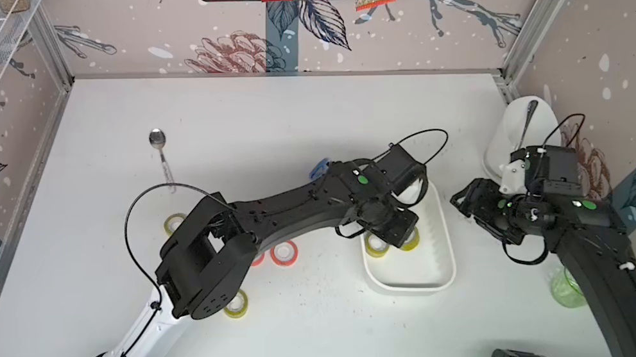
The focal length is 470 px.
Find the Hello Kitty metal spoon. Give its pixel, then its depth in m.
(157, 136), 1.092 m
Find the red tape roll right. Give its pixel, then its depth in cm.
(287, 254), 91.0 cm
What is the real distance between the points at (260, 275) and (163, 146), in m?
0.378
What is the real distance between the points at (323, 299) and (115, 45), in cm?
80.4
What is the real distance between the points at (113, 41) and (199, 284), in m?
0.832
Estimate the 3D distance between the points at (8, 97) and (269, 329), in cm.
73.1
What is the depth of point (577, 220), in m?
0.555
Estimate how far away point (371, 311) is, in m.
0.848
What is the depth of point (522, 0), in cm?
113.4
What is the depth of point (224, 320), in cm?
83.7
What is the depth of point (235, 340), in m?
0.835
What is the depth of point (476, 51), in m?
1.226
